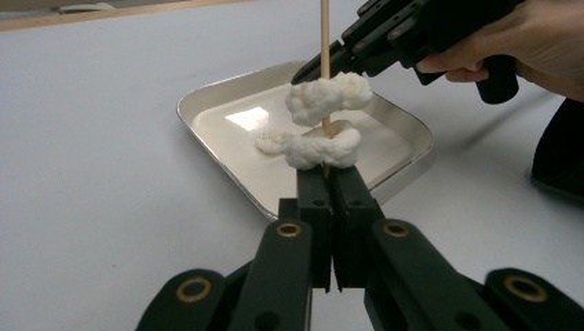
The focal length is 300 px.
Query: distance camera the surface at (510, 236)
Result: 18.3 cm
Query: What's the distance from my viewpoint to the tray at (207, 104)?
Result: 24.0 cm
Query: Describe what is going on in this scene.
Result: A black gripper holds a thin wooden stick with white, fluffy material on it, above a shallow metal tray on a pale table. At the upper right, a person's hand holds another black tool that reaches toward the stick.
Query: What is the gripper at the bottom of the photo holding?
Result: a thin wooden stick
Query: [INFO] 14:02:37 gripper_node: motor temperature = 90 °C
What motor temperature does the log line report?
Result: 90 °C
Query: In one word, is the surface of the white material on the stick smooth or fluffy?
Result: Fluffy
